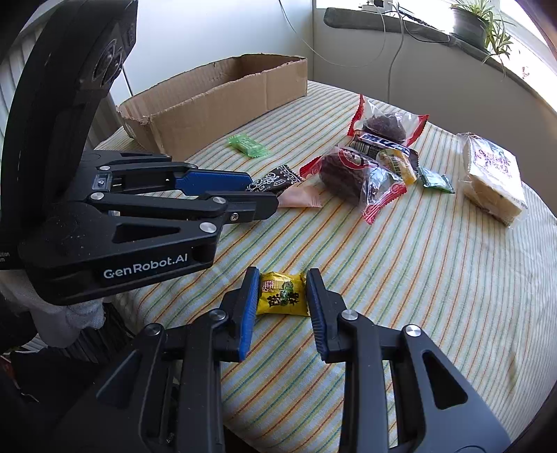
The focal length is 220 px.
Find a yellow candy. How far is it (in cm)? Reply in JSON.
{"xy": [282, 294], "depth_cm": 11.1}
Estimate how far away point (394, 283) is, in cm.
12.0
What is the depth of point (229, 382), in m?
0.09
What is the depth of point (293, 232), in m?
0.15
